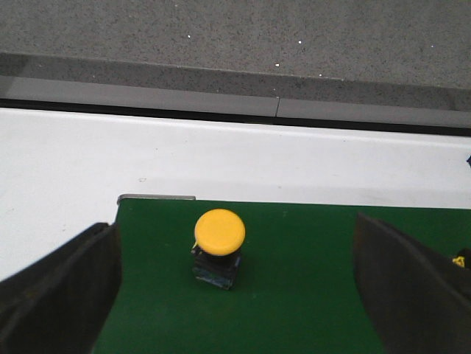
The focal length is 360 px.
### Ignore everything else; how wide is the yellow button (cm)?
Just about 3.7 cm.

